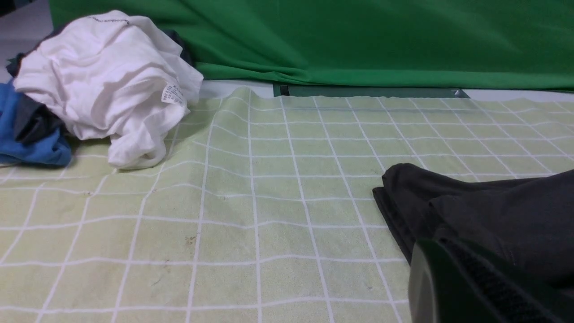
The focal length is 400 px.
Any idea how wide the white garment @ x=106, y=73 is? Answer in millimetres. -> The white garment @ x=106, y=73 has a width of 169 millimetres.
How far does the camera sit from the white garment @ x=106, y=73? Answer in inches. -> The camera is separated from the white garment @ x=106, y=73 by 16.8 inches.
